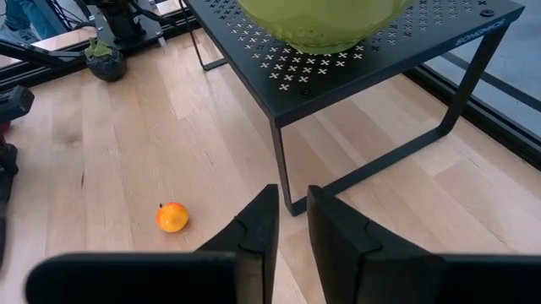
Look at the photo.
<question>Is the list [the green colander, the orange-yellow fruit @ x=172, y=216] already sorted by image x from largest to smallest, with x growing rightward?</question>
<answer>yes</answer>
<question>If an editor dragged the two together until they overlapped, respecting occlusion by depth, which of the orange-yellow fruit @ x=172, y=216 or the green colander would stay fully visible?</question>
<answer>the green colander</answer>
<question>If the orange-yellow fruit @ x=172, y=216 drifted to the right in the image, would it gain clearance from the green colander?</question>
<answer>no</answer>
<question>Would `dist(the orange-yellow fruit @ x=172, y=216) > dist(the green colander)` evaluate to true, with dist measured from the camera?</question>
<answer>yes</answer>
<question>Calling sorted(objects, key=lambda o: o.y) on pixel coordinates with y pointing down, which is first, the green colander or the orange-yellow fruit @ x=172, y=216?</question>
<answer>the green colander</answer>
